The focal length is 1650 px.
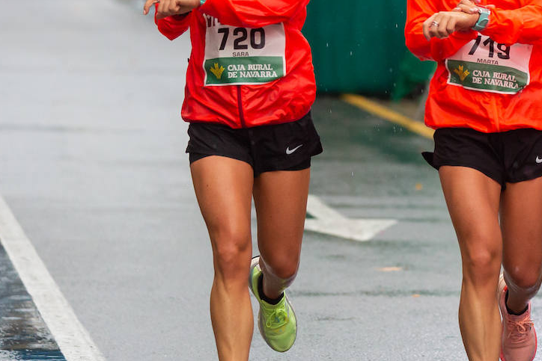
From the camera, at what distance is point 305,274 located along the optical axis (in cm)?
838

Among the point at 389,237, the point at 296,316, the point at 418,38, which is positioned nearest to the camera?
the point at 418,38

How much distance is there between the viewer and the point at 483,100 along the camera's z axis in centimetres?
548

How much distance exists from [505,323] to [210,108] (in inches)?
53.1

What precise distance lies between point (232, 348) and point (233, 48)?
101 cm

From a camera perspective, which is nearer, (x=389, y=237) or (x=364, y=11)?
(x=389, y=237)

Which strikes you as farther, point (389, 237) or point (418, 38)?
point (389, 237)

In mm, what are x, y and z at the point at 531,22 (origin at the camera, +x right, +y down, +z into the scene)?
(847, -517, 5346)

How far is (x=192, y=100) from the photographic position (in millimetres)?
5646

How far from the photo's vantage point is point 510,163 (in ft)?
18.1

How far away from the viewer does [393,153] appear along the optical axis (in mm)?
12671

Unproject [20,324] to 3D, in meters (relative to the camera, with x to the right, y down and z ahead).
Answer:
(-1.08, 0.62, 7.17)

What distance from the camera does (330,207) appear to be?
1035cm

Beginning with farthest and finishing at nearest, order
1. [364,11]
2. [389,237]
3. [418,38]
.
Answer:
[364,11], [389,237], [418,38]

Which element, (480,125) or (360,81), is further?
(360,81)

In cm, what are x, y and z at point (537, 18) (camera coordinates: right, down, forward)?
(87, -53, 537)

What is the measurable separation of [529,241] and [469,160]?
0.37 m

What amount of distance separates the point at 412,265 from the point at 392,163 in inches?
144

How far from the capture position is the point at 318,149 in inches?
228

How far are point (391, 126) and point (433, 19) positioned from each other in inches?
351

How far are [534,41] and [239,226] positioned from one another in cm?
115

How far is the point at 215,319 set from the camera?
18.3 feet

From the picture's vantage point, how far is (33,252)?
877cm
